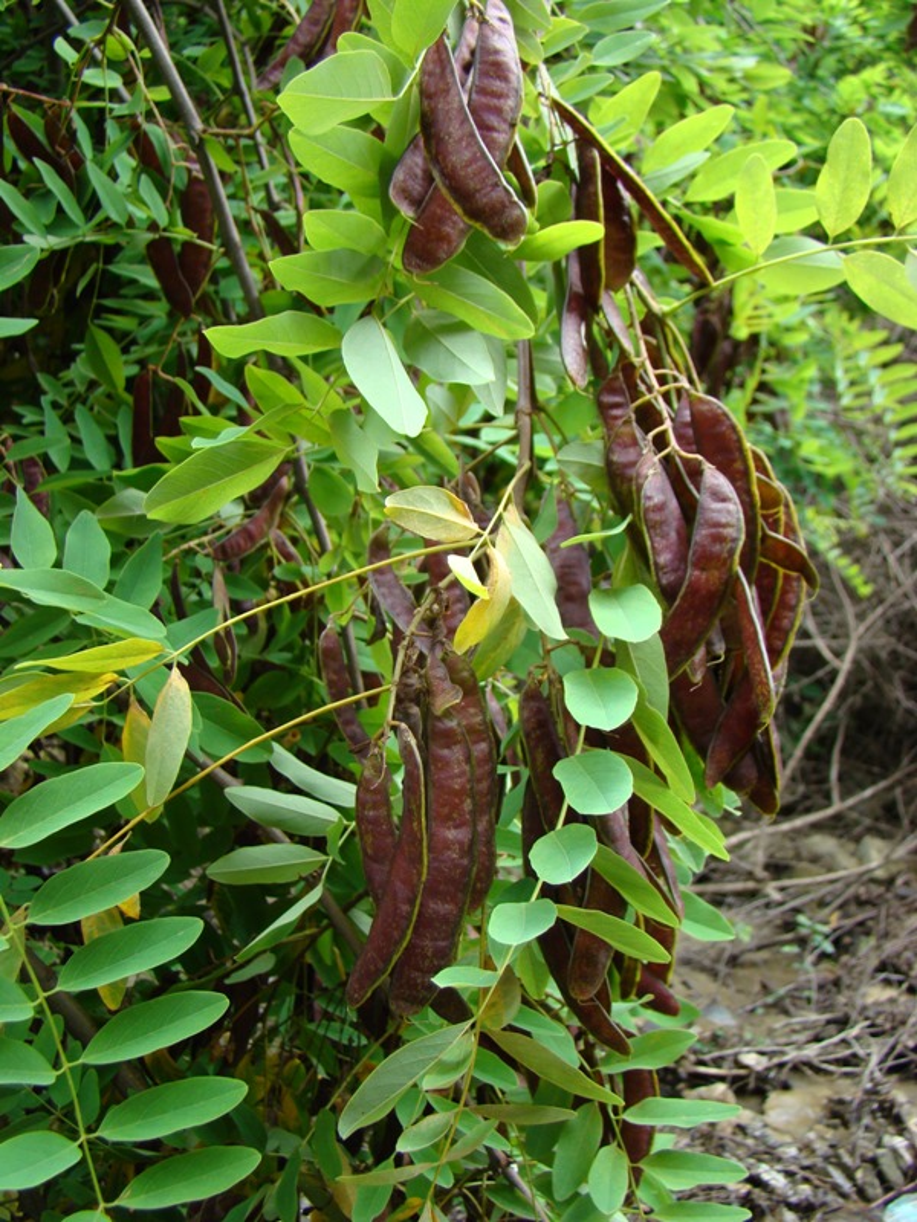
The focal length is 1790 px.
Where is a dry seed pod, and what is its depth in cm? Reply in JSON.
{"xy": [442, 863], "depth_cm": 47.0}
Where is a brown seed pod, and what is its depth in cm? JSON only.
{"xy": [396, 882], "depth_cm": 47.3}
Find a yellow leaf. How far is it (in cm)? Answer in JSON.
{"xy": [101, 657], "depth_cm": 48.2}
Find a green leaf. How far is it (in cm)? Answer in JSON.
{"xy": [171, 1108], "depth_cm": 48.1}
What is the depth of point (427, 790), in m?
0.47
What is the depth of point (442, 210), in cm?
47.7
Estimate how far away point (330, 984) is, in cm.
63.0
